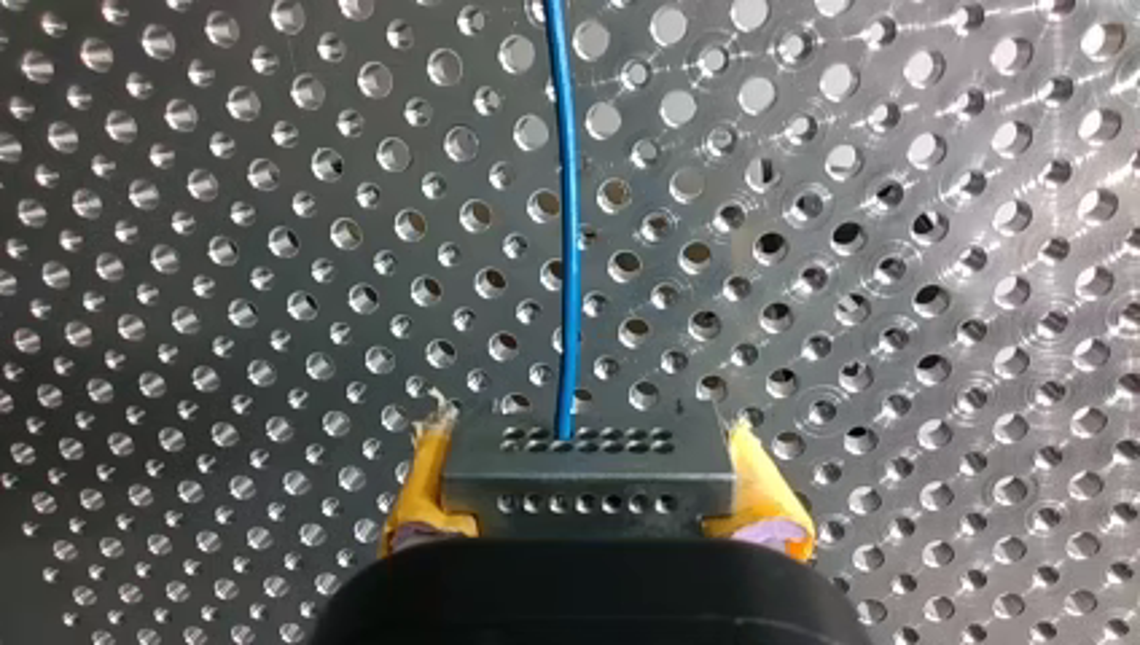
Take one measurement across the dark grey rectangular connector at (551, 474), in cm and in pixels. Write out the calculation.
True size ~ 3.9 cm
Edge pixels: (444, 477), (732, 470)
Size in pixels = sqrt((732 - 444)**2 + (477 - 470)**2) = 288 px
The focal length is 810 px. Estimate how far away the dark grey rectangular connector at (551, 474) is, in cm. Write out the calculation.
Depth = focal length * true size / size in pixels = 810 * 3.9 / 288 = 11.0 cm
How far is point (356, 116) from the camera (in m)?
0.228
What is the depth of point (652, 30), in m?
0.207
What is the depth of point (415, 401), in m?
0.254
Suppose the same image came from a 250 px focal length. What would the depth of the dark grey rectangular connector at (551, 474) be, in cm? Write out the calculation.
Depth = focal length * true size / size in pixels = 250 * 3.9 / 288 = 3.4 cm
